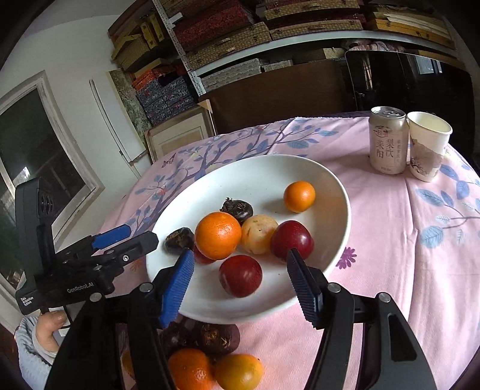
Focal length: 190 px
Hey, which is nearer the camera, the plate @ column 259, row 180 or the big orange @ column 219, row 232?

the big orange

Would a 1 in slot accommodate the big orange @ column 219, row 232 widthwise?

no

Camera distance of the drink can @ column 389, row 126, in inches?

approx. 6.5 in

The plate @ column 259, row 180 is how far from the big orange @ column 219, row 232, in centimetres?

approx. 15.3 cm

